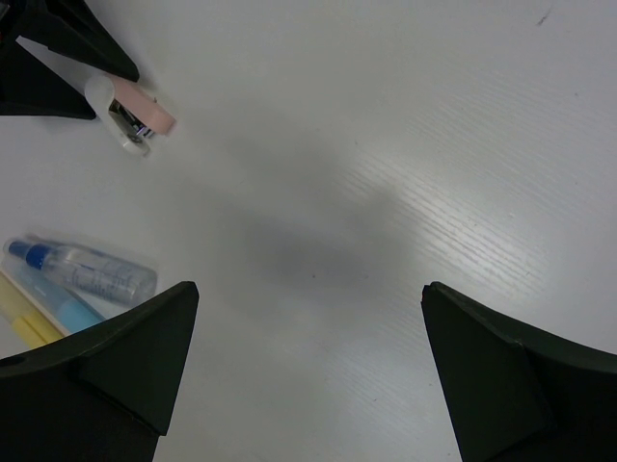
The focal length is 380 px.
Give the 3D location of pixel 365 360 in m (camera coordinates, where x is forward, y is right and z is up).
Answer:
(0.299, 0.040, -0.099)

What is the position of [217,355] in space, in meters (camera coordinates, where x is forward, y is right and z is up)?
(0.320, -0.083, -0.102)

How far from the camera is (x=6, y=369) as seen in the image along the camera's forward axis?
0.223ft

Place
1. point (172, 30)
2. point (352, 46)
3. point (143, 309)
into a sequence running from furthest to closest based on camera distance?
point (172, 30)
point (352, 46)
point (143, 309)

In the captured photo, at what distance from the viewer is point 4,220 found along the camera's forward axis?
344 millimetres

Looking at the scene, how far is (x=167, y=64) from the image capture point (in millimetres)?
307

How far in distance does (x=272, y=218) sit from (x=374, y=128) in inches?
4.13

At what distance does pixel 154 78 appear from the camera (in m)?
0.309

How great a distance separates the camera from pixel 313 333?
0.304 metres

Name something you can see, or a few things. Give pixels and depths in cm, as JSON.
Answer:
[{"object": "blue marker", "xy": [60, 306], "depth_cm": 32.6}, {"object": "yellow marker", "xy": [17, 322], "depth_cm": 33.5}]

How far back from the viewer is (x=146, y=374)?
0.103 meters

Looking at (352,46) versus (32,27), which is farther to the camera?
(352,46)

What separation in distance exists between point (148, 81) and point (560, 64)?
31.1cm

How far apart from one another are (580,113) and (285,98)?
0.211 m

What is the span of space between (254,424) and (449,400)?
9.62 inches

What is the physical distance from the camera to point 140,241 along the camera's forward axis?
0.323 m

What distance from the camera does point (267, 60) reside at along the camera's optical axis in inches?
11.54

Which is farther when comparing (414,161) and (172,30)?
(172,30)
